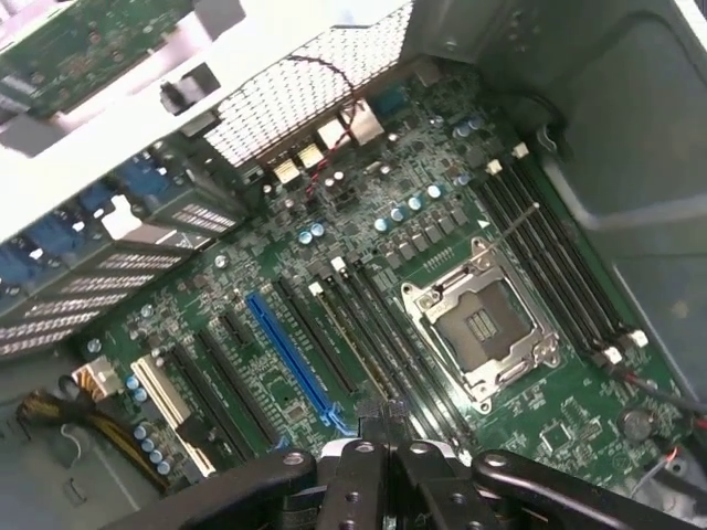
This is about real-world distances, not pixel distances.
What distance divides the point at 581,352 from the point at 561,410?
0.137 feet

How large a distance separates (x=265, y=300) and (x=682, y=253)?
24.1 cm

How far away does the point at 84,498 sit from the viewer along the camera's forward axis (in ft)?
0.76

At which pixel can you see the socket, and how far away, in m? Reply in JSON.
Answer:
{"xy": [481, 325], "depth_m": 0.291}

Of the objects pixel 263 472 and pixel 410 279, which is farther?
pixel 410 279

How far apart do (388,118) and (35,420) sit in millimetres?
266

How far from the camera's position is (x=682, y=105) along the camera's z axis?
18.0cm

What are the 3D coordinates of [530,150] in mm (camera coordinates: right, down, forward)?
(121, -81, 293)

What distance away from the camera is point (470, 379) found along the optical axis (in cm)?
28.8

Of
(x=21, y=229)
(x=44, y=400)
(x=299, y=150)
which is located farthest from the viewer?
(x=299, y=150)

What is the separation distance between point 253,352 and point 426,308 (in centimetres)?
11.9

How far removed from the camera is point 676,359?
0.28 metres

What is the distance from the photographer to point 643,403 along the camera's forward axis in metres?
0.30

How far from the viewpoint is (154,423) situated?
28.8cm

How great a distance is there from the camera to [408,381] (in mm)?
290

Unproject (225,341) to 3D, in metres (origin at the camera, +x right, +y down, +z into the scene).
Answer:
(-0.084, 0.047, 0.289)

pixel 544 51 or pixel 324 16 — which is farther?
pixel 544 51

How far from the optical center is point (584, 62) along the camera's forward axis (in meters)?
0.21
